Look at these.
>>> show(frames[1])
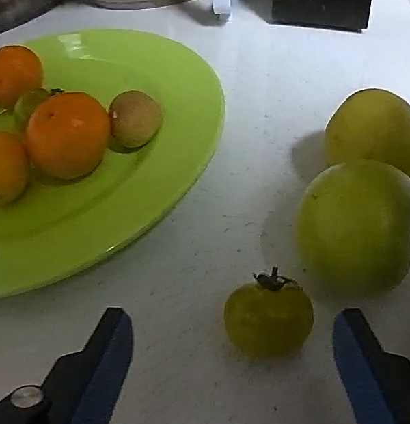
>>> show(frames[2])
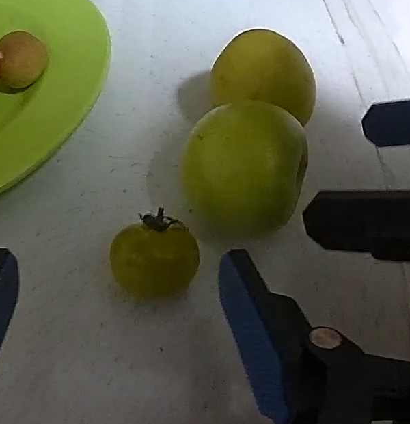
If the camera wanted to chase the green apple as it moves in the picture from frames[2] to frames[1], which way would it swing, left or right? right
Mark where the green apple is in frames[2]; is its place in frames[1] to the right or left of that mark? right
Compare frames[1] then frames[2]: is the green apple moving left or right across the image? left
